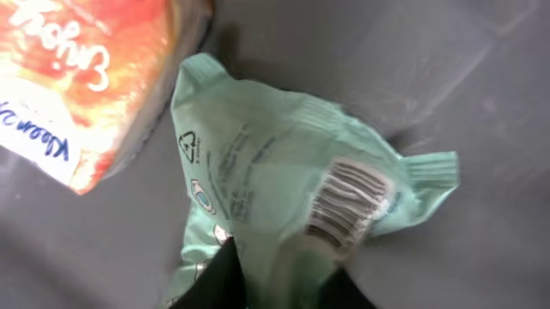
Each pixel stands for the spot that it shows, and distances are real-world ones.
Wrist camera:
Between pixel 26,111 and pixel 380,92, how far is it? ~11.2 cm.
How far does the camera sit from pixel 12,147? ~9.1 cm.
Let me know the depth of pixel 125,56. ~7.9 cm.
